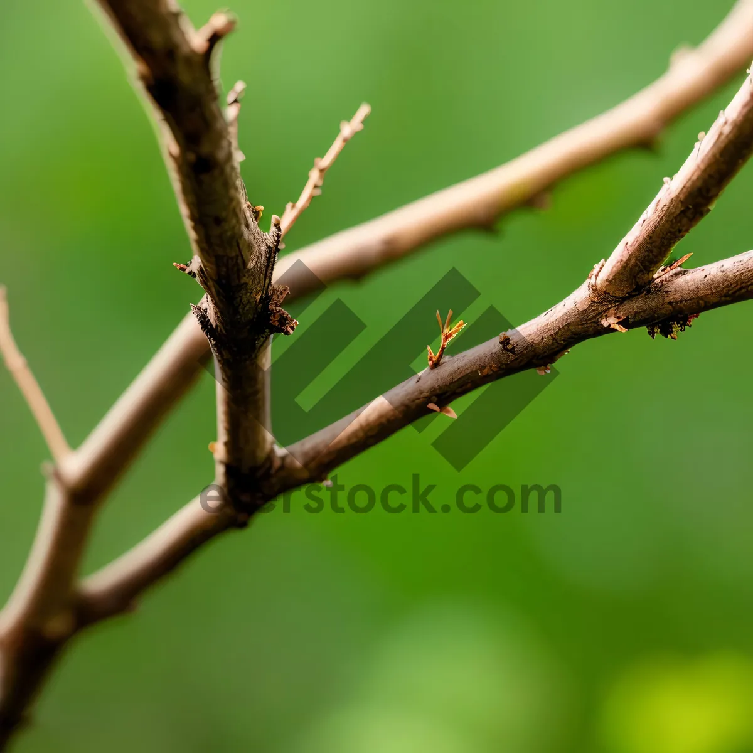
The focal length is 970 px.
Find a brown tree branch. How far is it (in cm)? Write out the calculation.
Position in the image: (324, 167)
Endpoints: (283, 236), (366, 104)
Size in pixels = sqrt((366 - 283)^2 + (236 - 104)^2) = 156 px
Actual size ≈ 2.2 cm
Distance = focal length * actual size / size in pixels = 970 * 2.2 / 156 = 13.7 cm
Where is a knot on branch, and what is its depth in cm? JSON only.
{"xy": [278, 312], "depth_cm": 12.6}
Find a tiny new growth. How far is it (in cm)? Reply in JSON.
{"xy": [445, 338], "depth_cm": 13.3}
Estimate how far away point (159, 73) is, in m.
0.097
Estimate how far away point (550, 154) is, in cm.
17.6
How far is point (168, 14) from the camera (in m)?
0.095
